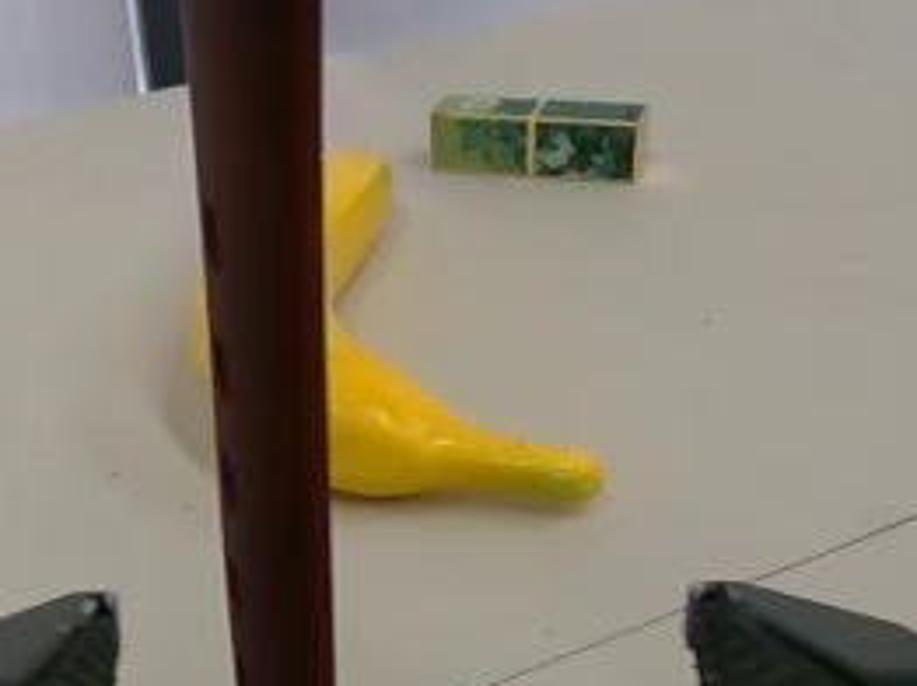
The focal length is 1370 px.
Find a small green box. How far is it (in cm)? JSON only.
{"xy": [484, 134], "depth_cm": 47.2}
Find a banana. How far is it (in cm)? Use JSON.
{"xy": [397, 439], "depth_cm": 29.1}
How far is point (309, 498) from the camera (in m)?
0.07
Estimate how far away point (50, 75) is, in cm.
71.9
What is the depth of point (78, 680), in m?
0.09
